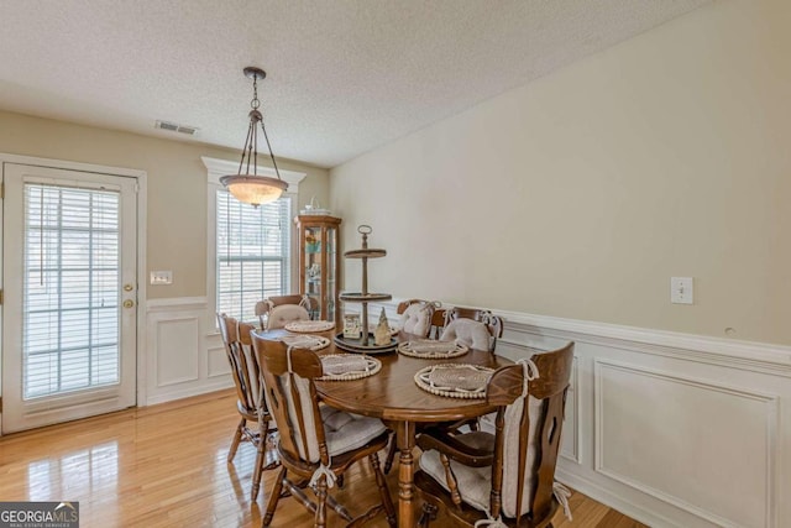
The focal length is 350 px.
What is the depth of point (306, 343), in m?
2.19
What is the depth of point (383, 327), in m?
2.05
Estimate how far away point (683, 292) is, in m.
1.66
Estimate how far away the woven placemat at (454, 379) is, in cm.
146.6
